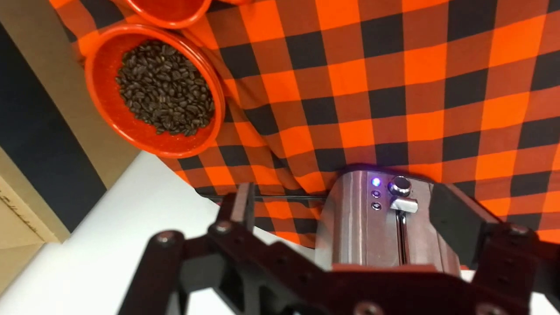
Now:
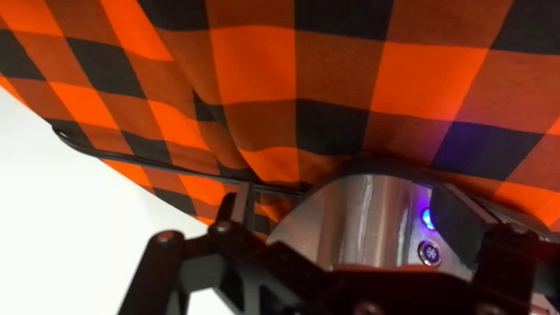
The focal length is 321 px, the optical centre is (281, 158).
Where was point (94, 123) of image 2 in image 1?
[223, 183]
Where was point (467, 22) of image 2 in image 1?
[361, 114]
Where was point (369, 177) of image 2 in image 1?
[351, 175]
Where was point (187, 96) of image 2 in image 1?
[270, 159]
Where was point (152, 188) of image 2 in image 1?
hidden
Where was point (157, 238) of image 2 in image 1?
on the gripper
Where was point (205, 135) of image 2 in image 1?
[278, 175]
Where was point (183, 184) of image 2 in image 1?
[267, 209]
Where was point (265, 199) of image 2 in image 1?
[311, 203]
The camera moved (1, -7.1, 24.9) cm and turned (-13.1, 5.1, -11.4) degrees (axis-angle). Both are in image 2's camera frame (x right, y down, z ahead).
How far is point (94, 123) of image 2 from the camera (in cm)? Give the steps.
In image 1: (223, 183)
Lens distortion: small
With the camera's turn undone = (223, 183) rotated by (13.1, -5.1, 11.4) degrees = (196, 94)
Disparity in x = 196 - 94 = 102 px
Pixels from centre = 196 - 281 = -85 px
Depth = (focal length * move right - pixels from centre * move ahead) / disparity = (321 * 1 - (-85) * 24.9) / 102 = (321 - (-2116.5)) / 102 = 2437.5 / 102 = 23.9 cm
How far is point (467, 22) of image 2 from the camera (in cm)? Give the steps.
In image 1: (361, 114)
Lens distortion: small
With the camera's turn undone = (361, 114) rotated by (13.1, -5.1, 11.4) degrees = (350, 52)
Disparity in x = 350 - 467 = -117 px
Pixels from centre = 350 - 281 = 69 px
Depth = (focal length * move right - pixels from centre * move ahead) / disparity = (321 * 1 - 69 * 24.9) / (-117) = (321 - 1718.1) / (-117) = -1397.1 / (-117) = 11.9 cm
